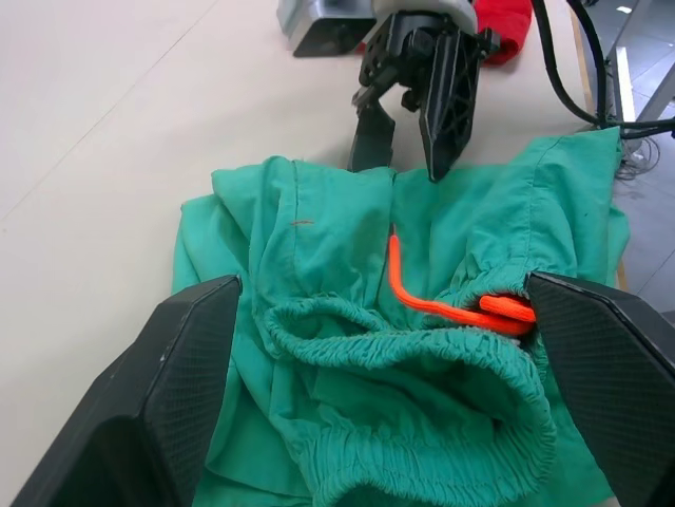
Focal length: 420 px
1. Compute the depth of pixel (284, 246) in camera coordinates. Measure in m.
I'd say 0.194 m.
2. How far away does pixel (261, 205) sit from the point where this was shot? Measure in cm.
I'd estimate 21.3 cm.
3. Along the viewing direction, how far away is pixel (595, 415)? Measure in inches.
I'd say 2.9 in.
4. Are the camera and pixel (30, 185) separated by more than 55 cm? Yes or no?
no
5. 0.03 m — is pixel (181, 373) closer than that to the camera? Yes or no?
no
